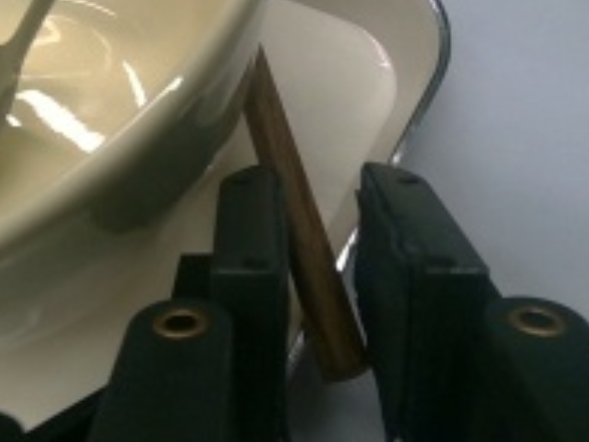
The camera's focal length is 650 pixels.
- What's nearer the camera in this picture, the surface at (103, 365) or the surface at (205, 344)?
- the surface at (205, 344)
- How far into the scene is the surface at (413, 278), counting from the camera? I need it in meters.
- 0.076 m
- Depth reading at the surface at (371, 85)? I need it in meters.
- 0.149 m
- What's the z-distance of the surface at (557, 154) from the camera? I need it in meters.
- 0.144 m
- Out of the surface at (572, 103) and the surface at (515, 356), which is closer in?
- the surface at (515, 356)
- Straight-line distance, the surface at (557, 154) to the surface at (413, 278)? I need it in meters.
- 0.084 m
